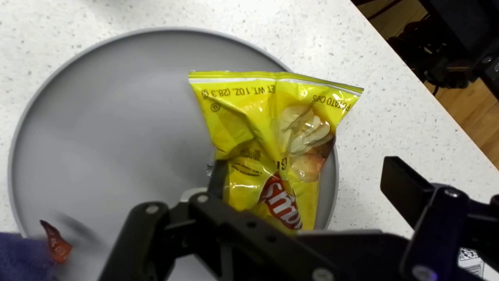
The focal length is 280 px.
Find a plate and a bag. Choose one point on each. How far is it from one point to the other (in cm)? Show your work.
Plate: pixel (116, 116), depth ≈ 22.6 cm
Bag: pixel (273, 128), depth ≈ 20.3 cm
Offset across the image ≈ 12.3 cm
Depth offset = 22.6 − 20.3 = 2.3 cm
Total distance = √(offset across the image² + depth offset²) = √(12.3² + 2.3²) = 12.5 cm
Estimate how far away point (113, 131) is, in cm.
22.9
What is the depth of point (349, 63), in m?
0.245
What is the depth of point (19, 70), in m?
0.210
